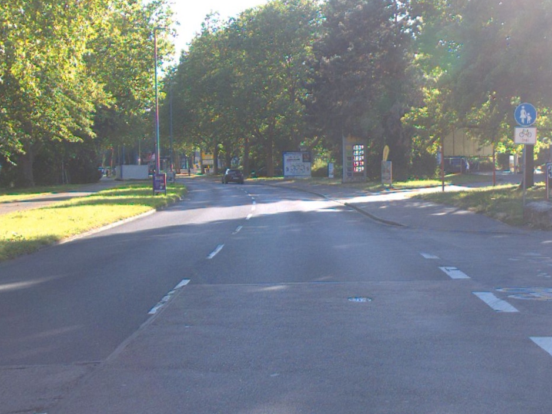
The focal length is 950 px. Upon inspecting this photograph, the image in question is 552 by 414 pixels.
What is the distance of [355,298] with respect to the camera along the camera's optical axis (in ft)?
36.7

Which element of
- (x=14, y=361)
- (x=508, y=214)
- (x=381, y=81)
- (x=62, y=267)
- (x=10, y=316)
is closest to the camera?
(x=14, y=361)

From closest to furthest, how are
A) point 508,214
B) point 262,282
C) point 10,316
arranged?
point 10,316, point 262,282, point 508,214

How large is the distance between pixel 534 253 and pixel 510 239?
356cm

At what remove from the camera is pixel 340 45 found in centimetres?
7925

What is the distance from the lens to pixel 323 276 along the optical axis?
13.4 metres

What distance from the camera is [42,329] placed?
9.70 m

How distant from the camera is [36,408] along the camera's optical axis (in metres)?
6.33

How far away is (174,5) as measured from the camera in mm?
72831

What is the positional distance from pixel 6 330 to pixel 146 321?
139cm

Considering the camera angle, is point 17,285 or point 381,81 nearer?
point 17,285

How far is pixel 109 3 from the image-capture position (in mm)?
35101

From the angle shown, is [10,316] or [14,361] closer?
[14,361]

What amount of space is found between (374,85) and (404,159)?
30.4 feet

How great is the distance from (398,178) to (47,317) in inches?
2204

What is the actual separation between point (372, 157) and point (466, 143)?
24877mm

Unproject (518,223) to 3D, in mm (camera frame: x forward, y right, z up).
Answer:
(23495, 6059, -405)

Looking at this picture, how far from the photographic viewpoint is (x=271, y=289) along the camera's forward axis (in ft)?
40.1

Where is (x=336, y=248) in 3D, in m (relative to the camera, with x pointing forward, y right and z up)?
(18.01, 1.16, -0.74)

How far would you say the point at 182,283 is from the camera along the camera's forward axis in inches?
512

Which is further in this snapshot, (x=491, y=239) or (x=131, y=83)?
(x=131, y=83)

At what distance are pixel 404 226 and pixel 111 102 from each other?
50918mm

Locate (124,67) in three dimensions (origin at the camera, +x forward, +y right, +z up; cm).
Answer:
(7016, -1109, 976)
